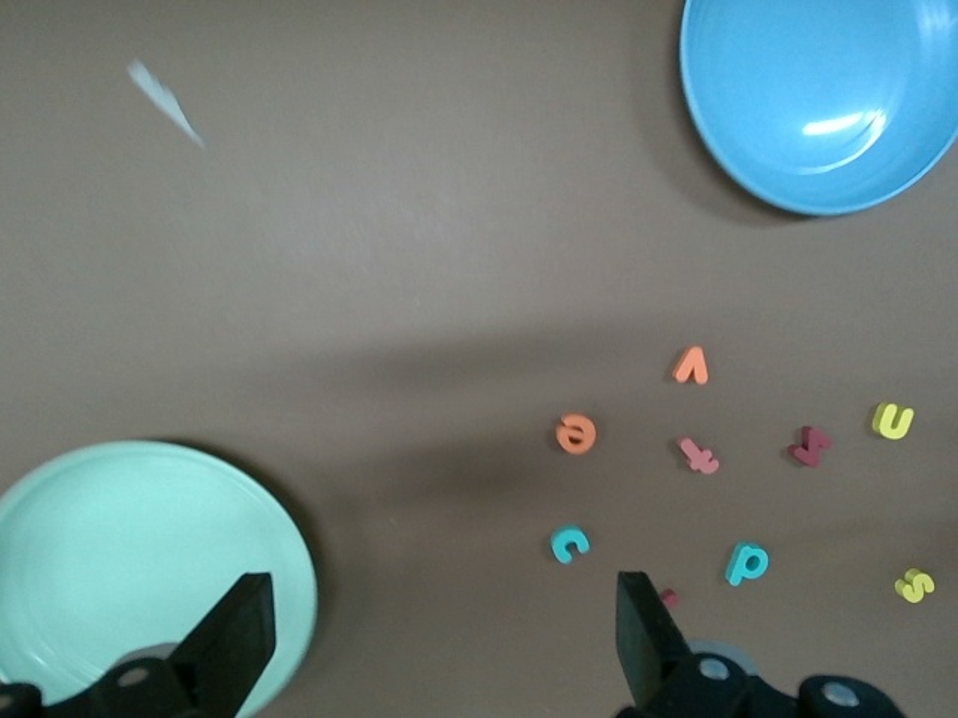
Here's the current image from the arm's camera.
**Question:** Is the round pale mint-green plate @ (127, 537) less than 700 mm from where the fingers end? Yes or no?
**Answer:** yes

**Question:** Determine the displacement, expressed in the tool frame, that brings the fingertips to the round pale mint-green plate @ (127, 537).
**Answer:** left: 217 mm, down: 65 mm, forward: 197 mm

